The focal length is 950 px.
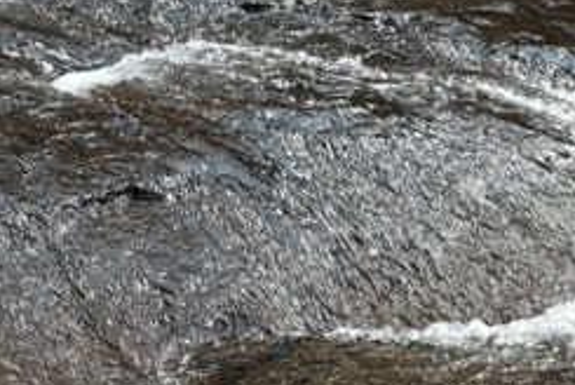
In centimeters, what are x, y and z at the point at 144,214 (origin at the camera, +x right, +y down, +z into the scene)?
(-63, 9, 442)

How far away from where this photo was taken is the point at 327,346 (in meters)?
4.02

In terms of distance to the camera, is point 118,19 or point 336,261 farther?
point 118,19

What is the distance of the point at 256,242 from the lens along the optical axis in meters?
4.44

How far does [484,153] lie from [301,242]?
60.3 inches

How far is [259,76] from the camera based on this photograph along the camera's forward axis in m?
6.18

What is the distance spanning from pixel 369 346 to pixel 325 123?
1762 mm

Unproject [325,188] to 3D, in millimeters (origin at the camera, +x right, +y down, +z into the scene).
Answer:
(197, -20, 4896)

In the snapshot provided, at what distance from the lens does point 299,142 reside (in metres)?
5.23

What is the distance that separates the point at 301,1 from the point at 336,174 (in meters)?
3.52

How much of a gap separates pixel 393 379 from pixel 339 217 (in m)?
1.14

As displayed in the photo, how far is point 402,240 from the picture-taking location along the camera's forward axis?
4.73m

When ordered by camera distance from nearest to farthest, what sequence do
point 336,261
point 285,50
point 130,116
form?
1. point 336,261
2. point 130,116
3. point 285,50

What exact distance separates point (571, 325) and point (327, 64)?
291 cm

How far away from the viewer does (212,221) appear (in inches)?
176

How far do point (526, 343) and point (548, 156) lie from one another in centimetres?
183

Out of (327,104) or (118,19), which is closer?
(327,104)

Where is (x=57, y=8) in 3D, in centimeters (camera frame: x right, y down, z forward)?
(-171, -140, 740)

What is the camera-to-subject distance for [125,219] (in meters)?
4.37

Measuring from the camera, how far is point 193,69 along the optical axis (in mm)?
6288

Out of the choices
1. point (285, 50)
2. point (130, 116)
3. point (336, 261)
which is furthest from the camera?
point (285, 50)

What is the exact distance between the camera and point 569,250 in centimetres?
495
